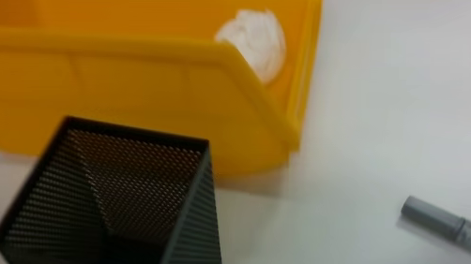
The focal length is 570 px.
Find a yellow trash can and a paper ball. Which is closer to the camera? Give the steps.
Yellow trash can: pixel (124, 73), depth ≈ 30.2 cm
Paper ball: pixel (252, 40), depth ≈ 36.6 cm
Comparison: 30.2 < 36.6
Closer to the camera: yellow trash can
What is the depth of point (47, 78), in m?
0.320
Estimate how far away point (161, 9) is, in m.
0.409
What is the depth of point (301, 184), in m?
0.361
